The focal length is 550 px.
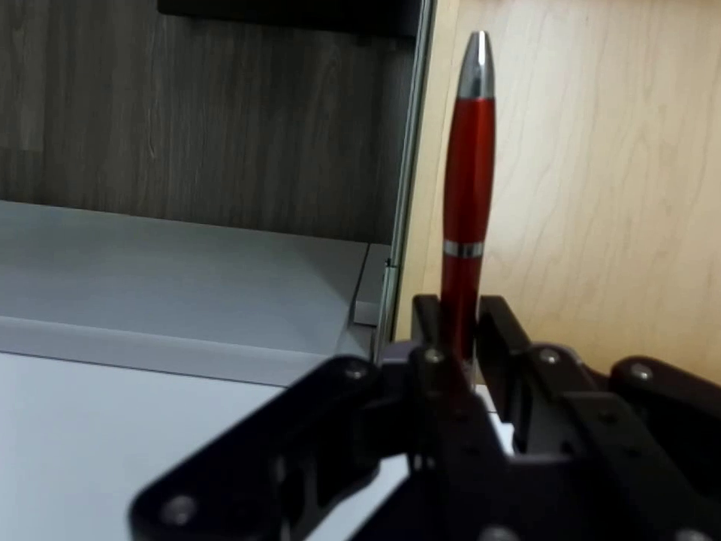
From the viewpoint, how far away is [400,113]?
1078 mm

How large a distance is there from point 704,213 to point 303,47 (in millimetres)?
857

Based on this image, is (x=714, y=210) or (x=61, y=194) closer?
(x=714, y=210)

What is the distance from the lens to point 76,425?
0.27 m

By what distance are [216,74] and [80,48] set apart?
0.28 meters

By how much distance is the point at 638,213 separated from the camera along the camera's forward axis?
0.40 metres

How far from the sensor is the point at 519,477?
0.09 metres

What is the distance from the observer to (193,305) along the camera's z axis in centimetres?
39.0

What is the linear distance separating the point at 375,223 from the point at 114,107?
0.57 meters

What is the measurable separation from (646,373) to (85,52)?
4.040ft

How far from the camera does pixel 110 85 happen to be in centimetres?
109.6

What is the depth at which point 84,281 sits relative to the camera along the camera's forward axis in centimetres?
42.4

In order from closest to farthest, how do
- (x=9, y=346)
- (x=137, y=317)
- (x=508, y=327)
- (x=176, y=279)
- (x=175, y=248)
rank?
(x=508, y=327) < (x=9, y=346) < (x=137, y=317) < (x=176, y=279) < (x=175, y=248)

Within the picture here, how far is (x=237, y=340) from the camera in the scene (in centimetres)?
32.2

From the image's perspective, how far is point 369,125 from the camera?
1.08 meters

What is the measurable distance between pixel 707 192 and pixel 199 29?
97.5 cm

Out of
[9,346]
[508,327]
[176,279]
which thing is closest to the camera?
[508,327]

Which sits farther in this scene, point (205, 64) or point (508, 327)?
point (205, 64)

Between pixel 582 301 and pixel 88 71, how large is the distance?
42.20 inches

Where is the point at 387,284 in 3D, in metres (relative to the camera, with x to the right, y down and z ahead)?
(0.018, 0.009, 0.361)

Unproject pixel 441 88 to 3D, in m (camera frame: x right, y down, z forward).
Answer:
(0.051, -0.115, 0.349)

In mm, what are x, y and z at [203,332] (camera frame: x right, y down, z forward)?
(-95, 37, 330)

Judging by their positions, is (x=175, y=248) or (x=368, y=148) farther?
(x=368, y=148)
